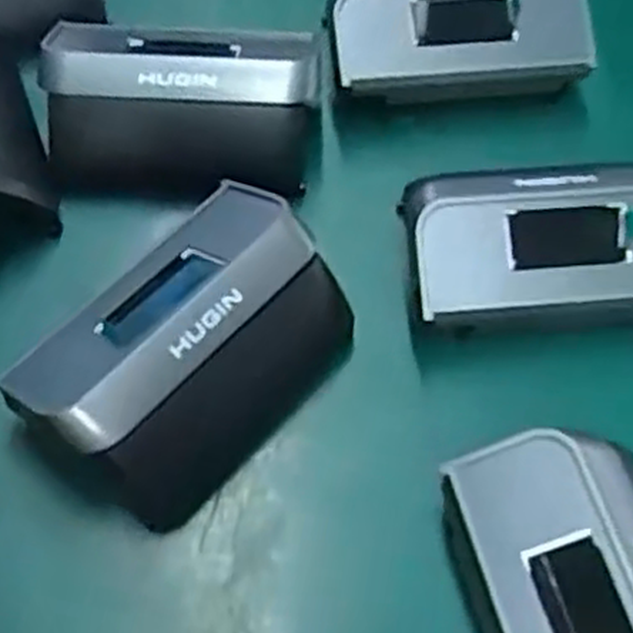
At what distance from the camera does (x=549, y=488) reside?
0.599 ft

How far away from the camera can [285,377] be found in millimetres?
216

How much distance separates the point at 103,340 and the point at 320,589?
0.071 m

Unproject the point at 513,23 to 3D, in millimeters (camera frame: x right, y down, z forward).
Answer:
(56, -84, 253)

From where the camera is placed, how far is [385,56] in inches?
9.80

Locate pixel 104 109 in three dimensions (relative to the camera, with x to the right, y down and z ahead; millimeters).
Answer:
(-55, -54, 233)

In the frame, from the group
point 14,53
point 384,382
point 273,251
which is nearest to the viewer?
point 273,251

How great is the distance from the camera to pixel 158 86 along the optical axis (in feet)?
0.764

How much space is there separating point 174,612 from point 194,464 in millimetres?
31

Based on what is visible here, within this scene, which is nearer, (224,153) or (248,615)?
(248,615)

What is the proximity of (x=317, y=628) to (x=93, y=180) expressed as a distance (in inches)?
5.17

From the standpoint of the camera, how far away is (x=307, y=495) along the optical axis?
0.206 meters

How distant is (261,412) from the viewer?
21.3 centimetres

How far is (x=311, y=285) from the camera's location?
21.0 centimetres

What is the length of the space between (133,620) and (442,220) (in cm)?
11.3

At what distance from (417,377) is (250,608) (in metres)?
0.070

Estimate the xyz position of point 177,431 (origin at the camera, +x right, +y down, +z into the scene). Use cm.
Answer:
(-3.0, 2.5, 19.5)

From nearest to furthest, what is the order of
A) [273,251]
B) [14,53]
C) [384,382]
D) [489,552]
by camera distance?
[489,552], [273,251], [384,382], [14,53]

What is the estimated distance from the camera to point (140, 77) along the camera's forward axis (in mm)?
231

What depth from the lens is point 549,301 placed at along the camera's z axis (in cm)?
21.3

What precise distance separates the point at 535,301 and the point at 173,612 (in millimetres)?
107

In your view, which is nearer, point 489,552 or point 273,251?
point 489,552

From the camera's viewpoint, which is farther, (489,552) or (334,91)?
(334,91)
